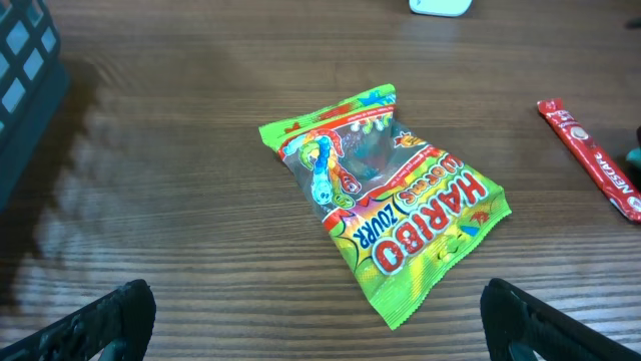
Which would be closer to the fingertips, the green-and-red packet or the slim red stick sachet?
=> The green-and-red packet
